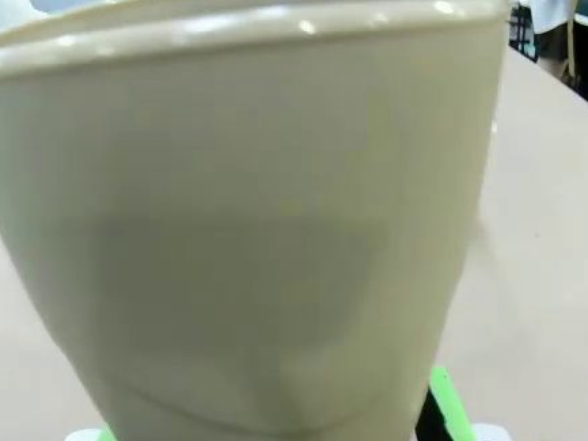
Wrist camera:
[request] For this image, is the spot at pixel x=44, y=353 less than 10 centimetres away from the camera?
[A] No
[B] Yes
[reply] [A] No
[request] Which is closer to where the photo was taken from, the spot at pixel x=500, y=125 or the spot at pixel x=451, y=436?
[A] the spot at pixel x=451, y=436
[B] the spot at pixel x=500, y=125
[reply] [A] the spot at pixel x=451, y=436
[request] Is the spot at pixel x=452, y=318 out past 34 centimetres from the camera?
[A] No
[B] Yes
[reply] [A] No
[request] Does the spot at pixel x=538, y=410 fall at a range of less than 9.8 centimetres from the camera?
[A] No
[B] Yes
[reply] [A] No
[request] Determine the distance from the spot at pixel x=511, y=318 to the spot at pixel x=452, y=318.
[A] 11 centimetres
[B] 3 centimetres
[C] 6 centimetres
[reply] [B] 3 centimetres
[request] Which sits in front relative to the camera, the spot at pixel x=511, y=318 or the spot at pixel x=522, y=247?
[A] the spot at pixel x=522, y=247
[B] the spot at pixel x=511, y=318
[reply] [B] the spot at pixel x=511, y=318
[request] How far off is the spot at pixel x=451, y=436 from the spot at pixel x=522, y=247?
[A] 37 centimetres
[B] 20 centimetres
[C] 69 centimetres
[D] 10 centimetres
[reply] [B] 20 centimetres
